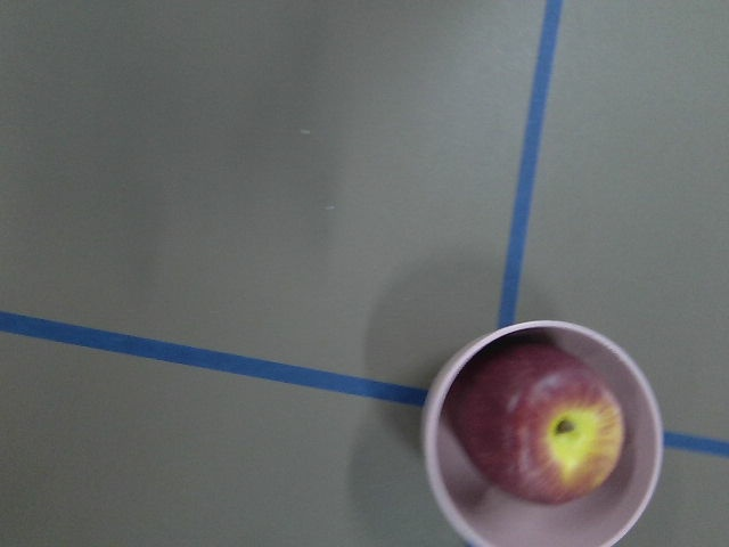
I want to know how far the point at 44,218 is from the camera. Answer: 28.1cm
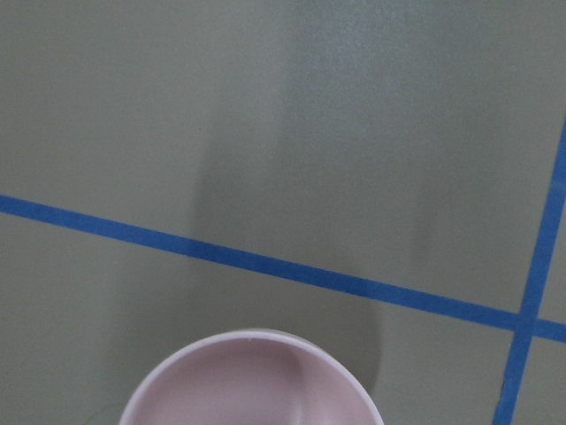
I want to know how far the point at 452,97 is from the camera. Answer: 22.8cm
